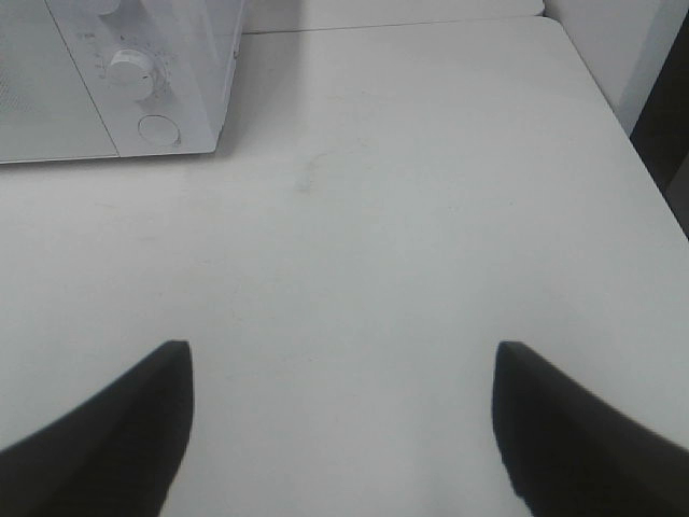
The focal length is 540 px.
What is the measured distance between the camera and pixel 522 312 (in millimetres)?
404

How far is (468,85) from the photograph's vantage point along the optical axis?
602mm

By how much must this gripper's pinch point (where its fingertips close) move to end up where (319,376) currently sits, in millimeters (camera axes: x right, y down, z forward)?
(-19, 66, 258)

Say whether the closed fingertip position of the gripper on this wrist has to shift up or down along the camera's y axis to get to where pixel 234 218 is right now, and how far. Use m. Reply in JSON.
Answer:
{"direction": "up", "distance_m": 0.049}

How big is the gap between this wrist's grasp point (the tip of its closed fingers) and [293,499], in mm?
243

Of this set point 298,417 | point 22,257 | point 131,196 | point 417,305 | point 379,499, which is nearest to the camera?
point 379,499

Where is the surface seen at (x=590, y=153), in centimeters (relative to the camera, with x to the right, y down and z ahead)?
(23.5, -8.1, 52.0)

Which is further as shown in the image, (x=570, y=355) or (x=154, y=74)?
(x=154, y=74)

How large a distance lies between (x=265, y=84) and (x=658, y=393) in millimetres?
484

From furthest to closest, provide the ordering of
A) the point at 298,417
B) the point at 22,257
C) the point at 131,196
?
1. the point at 131,196
2. the point at 22,257
3. the point at 298,417

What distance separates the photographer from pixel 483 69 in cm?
62.2

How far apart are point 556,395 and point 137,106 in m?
0.46

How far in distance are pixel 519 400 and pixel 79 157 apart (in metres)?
0.52

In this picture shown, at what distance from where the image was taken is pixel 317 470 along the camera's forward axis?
33.6cm

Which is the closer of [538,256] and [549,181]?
[538,256]

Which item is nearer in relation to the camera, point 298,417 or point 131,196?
point 298,417

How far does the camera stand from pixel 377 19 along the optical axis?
27.59 inches

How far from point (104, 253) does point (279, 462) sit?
0.24 meters

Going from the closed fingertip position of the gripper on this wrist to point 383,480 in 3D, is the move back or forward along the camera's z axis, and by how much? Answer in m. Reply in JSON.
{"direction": "forward", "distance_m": 0.210}

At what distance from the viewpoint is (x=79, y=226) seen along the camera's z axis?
485 mm

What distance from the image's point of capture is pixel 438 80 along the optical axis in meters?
0.61

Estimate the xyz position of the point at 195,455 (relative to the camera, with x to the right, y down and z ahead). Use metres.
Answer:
(-0.096, 0.139, 0.346)

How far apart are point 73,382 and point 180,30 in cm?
27.5

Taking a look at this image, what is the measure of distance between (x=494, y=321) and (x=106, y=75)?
37.1 centimetres

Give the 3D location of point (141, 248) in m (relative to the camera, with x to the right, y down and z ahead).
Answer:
(-0.175, 0.009, 0.464)

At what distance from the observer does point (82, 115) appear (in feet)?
1.58

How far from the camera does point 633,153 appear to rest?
1.700 feet
